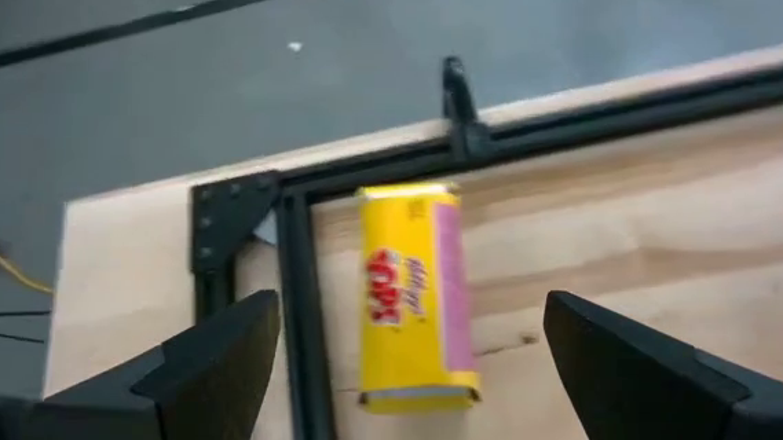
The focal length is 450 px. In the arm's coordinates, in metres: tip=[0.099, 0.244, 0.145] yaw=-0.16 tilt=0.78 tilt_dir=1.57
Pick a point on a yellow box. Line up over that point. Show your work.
Yellow box: at (413, 293)
Going straight down, the gripper lands at: (425, 334)
Gap right in the picture ≈ -0.003 m
Gap up in the picture ≈ 0.012 m
Picture right, in the arm's axes = (cos(yaw), sin(yaw)) = (cos(-0.16), sin(-0.16)) = (0.987, -0.159)
Picture up, in the arm's axes = (-sin(yaw), cos(yaw)) = (0.159, 0.987)
Move = gap right × picture right + gap up × picture up = -0.003 × (0.987, -0.159) + 0.012 × (0.159, 0.987) = (-0.001, 0.012) m
New position = tip + move = (0.099, 0.244) + (-0.001, 0.012) = (0.098, 0.256) m
Distance to move = √((-0.001)² + 0.012²) = 0.012 m
Lined up to begin with (within 0.02 m)? 0.012 < 0.02, so yes
